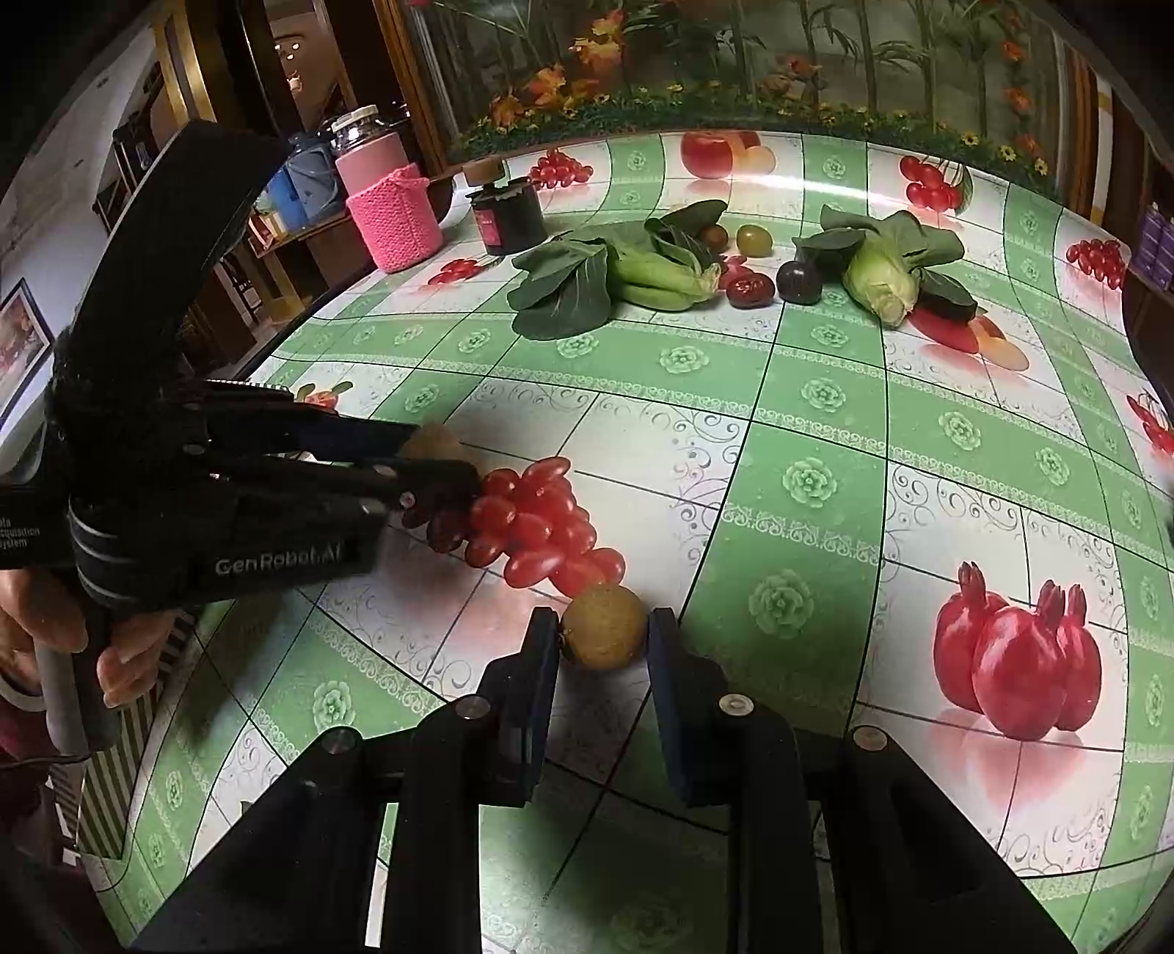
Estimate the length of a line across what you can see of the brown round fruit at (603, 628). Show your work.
Physical span: about 2.4 cm
Endpoints: (599, 670), (609, 580)
Apparent span = sqrt((609 - 599)^2 + (670 - 580)^2) = 91 px
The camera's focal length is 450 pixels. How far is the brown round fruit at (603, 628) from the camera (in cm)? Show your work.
Depth = focal length * physical span / apparent span = 450 * 2.4 / 91 = 11.9 cm
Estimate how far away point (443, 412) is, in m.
0.21
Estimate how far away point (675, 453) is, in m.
0.17
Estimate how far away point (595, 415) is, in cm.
19.0
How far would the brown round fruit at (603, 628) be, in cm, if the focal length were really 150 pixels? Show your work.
Depth = focal length * physical span / apparent span = 150 * 2.4 / 91 = 4.0 cm
